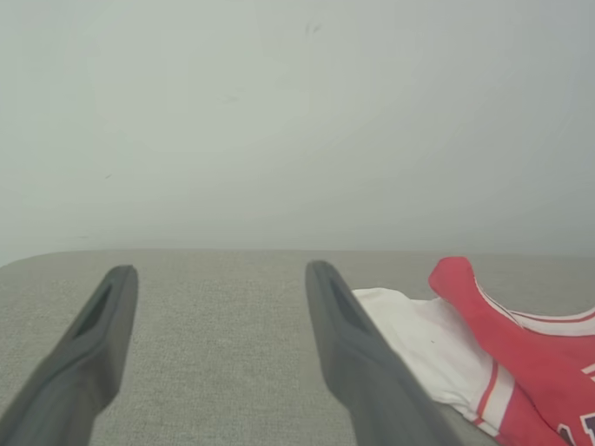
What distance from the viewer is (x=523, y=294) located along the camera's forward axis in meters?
0.430

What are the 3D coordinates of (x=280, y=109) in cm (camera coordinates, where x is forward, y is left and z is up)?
(62.7, 2.5, 16.3)

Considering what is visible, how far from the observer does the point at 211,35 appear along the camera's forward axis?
1.916ft

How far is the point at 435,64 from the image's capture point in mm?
616

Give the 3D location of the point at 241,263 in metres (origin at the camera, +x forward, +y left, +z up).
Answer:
(0.477, 0.062, -0.046)

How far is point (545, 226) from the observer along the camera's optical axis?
71.7cm

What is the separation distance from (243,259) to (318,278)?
0.396 m

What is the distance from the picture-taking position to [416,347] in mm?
345

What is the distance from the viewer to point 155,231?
692mm

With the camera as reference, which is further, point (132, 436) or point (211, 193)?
point (211, 193)

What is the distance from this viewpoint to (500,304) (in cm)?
41.2

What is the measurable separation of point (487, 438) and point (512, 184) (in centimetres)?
50.3

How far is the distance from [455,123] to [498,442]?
0.480 m

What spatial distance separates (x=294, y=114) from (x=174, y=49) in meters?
0.191

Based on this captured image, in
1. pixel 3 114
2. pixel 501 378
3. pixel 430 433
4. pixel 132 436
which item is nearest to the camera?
pixel 430 433

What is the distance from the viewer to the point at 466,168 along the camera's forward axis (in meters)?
0.674

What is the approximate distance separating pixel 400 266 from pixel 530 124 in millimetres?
338

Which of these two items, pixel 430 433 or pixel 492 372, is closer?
pixel 430 433

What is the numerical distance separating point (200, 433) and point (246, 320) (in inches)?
4.79

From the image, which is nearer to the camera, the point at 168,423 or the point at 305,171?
the point at 168,423

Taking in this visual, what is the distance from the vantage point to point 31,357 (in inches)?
12.42

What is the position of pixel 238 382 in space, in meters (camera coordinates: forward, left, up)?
(0.301, 0.042, -0.116)

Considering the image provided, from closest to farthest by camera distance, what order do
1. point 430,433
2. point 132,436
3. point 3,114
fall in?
point 430,433 < point 132,436 < point 3,114
